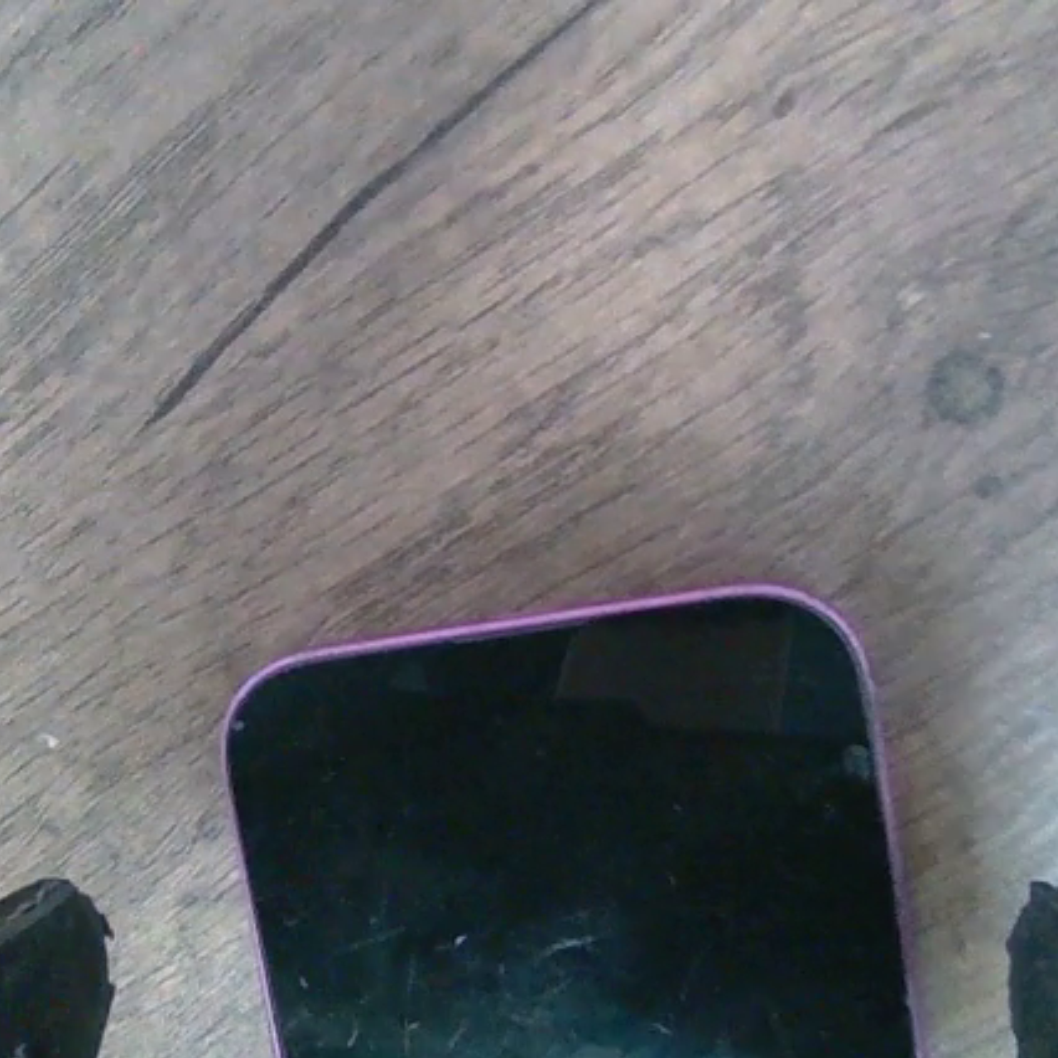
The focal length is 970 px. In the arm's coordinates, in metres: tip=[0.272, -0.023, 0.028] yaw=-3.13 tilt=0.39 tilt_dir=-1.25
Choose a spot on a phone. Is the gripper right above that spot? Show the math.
Phone: at (572, 863)
Spot straight below the gripper: (568, 908)
Offset right in the picture ≈ 0.000 m
Offset up in the picture ≈ 0.005 m
Picture right, in the arm's axes = (cos(yaw), sin(yaw)) = (cos(-3.13), sin(-3.13)) = (-1.000, -0.012)
Picture up, in the arm's axes = (-sin(yaw), cos(yaw)) = (0.012, -1.000)
Move = offset right * picture right + offset up * picture up = 0.000 * (-1.000, -0.012) + 0.005 * (0.012, -1.000) = (0.000, -0.005) m
Goal = tip + move = (0.272, -0.023) + (0.000, -0.005) = (0.272, -0.028) m
Length of the move = sqrt(0.000^2 + (-0.005)^2) = 0.005 m
Lined up (within 0.02 m)? 0.005 < 0.02, so yes
